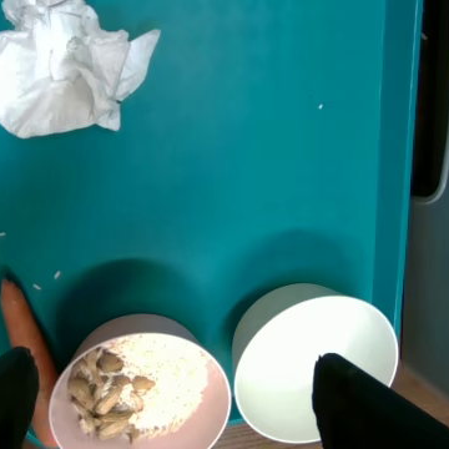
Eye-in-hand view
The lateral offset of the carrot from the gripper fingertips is 105 millimetres left.
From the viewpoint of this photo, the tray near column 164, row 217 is 277 millimetres away.
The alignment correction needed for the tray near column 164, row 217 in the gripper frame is 9 millimetres left and 45 millimetres down.
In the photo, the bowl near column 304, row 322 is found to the right of the gripper.
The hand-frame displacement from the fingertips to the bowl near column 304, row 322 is 93 millimetres right, 121 millimetres down and 163 millimetres forward.
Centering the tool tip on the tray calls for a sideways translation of 9 millimetres left.
